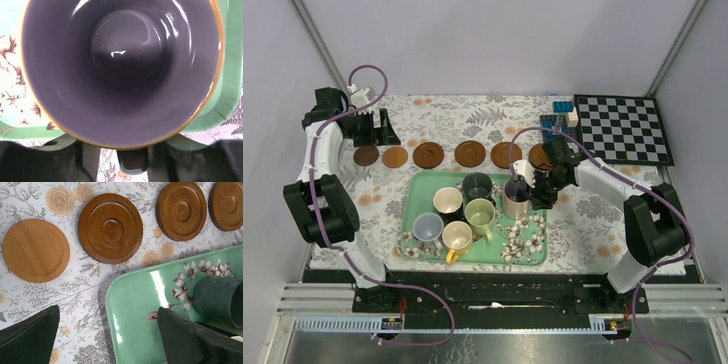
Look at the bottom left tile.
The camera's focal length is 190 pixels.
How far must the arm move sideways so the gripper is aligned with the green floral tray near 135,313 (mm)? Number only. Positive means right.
46
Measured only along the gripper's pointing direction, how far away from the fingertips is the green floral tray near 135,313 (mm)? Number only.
106
